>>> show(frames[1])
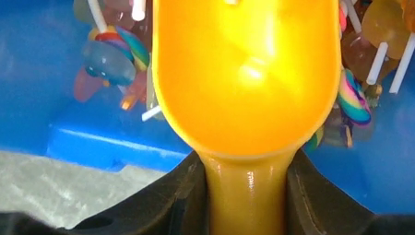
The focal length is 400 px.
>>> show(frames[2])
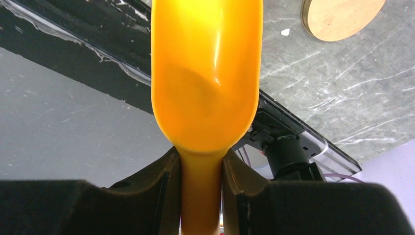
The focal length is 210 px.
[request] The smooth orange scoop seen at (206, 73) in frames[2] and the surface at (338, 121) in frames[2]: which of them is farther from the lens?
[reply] The surface at (338, 121) in frames[2] is more distant.
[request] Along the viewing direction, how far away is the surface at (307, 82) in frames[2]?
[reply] 302 millimetres or so.
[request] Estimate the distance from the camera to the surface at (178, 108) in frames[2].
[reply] It's roughly 110 millimetres from the lens.
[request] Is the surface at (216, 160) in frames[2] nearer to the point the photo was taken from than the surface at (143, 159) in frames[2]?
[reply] yes
